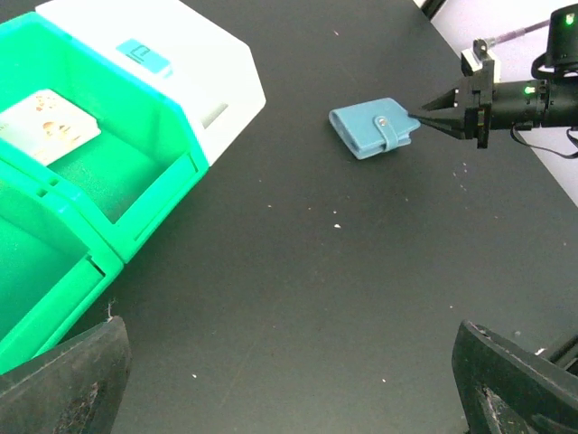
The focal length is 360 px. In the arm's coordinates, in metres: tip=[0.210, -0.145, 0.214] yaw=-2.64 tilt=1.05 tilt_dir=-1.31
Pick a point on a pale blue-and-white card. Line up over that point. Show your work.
Pale blue-and-white card: at (45, 127)
Spot straight below the gripper: (186, 403)
Offset right in the image ≈ -0.156 m
Offset up in the image ≈ 0.206 m
Image right, in the arm's axes = (cos(yaw), sin(yaw)) = (cos(-2.64), sin(-2.64)) = (-0.877, -0.481)
Image up, in the arm's axes = (-sin(yaw), cos(yaw)) = (0.481, -0.877)
Move = offset right · image right + offset up · image up = -0.156 · (-0.877, -0.481) + 0.206 · (0.481, -0.877) = (0.236, -0.106) m
New position = tip + move = (0.210, -0.145) + (0.236, -0.106) = (0.446, -0.251) m
Distance to move = √(0.236² + (-0.106)²) = 0.259 m
Lined up already (within 0.02 m)? 0.259 ≥ 0.02, so no
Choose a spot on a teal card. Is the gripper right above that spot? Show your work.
Teal card: at (145, 56)
Spot straight below the gripper: (186, 403)
Offset right in the image ≈ -0.102 m
Offset up in the image ≈ 0.334 m
Image right, in the arm's axes = (cos(yaw), sin(yaw)) = (cos(-2.64), sin(-2.64)) = (-0.877, -0.481)
Image up, in the arm's axes = (-sin(yaw), cos(yaw)) = (0.481, -0.877)
Move = offset right · image right + offset up · image up = -0.102 · (-0.877, -0.481) + 0.334 · (0.481, -0.877) = (0.250, -0.244) m
New position = tip + move = (0.210, -0.145) + (0.250, -0.244) = (0.460, -0.389) m
Distance to move = √(0.250² + (-0.244)²) = 0.349 m
Lined up (within 0.02 m)? 0.349 ≥ 0.02, so no
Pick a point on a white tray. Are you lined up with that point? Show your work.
White tray: at (218, 82)
Spot straight below the gripper: (186, 403)
Offset right in the image ≈ -0.021 m, ignoring height (the point only appears right of the landing spot because of the viewpoint)
Offset up in the image ≈ 0.316 m
Image right, in the arm's axes = (cos(yaw), sin(yaw)) = (cos(-2.64), sin(-2.64)) = (-0.877, -0.481)
Image up, in the arm's axes = (-sin(yaw), cos(yaw)) = (0.481, -0.877)
Move = offset right · image right + offset up · image up = -0.021 · (-0.877, -0.481) + 0.316 · (0.481, -0.877) = (0.170, -0.267) m
New position = tip + move = (0.210, -0.145) + (0.170, -0.267) = (0.380, -0.412) m
Distance to move = √(0.170² + (-0.267)²) = 0.317 m
Lined up (within 0.02 m)? 0.317 ≥ 0.02, so no
